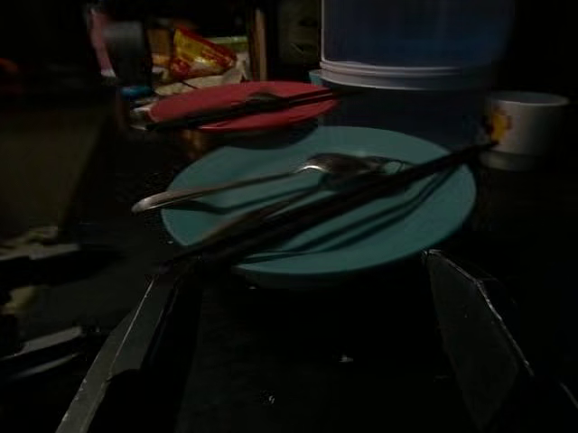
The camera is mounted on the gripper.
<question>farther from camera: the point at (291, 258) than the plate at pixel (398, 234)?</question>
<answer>no</answer>
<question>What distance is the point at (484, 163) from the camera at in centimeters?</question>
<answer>about 44.7 cm</answer>
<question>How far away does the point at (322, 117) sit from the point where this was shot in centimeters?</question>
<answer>about 40.1 cm</answer>
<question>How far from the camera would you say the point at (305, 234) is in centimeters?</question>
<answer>about 21.8 cm</answer>
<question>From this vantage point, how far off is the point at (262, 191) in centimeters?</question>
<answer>about 28.3 cm</answer>
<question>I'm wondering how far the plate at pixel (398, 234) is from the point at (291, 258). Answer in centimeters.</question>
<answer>about 7.0 cm</answer>
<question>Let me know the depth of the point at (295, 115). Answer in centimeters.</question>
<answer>about 39.9 cm</answer>
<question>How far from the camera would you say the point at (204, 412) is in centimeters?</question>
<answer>about 17.6 cm</answer>
